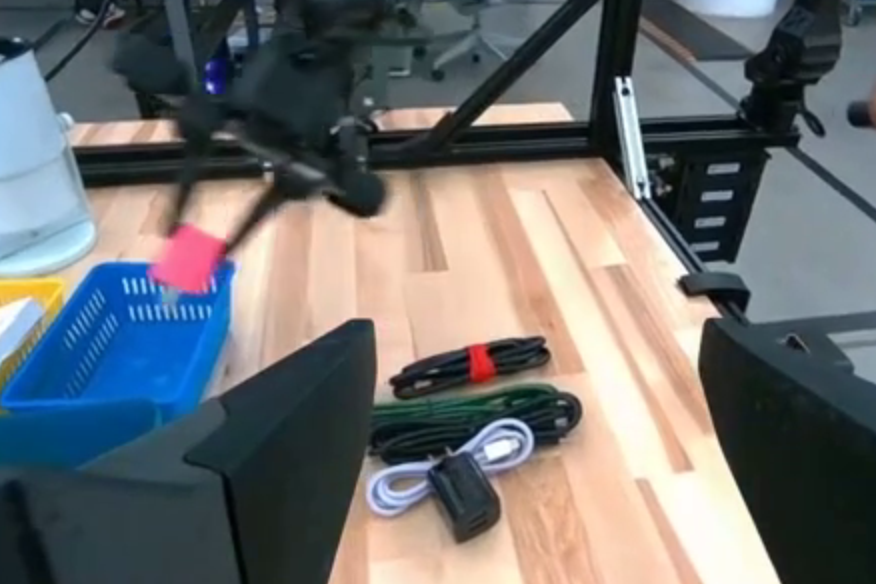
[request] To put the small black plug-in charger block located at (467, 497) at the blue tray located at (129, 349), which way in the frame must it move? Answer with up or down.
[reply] up
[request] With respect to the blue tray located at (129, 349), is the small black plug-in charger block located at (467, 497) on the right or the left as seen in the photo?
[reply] right
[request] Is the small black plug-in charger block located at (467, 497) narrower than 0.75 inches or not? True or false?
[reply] False.
